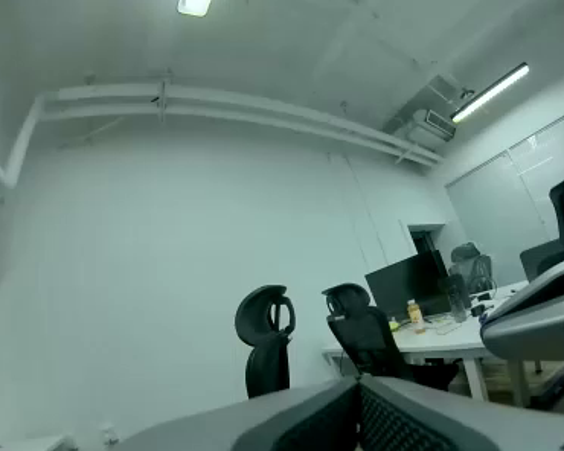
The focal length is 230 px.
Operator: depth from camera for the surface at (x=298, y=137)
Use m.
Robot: 2.731 m.
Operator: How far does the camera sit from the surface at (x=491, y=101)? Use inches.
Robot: 94.8 in.
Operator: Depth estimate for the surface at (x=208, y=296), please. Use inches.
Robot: 64.8 in.
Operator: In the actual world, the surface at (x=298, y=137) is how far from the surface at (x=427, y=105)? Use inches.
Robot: 83.8 in.
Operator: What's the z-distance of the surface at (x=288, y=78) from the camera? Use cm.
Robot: 245.3 cm.
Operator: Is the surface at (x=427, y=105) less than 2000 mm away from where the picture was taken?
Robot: No.
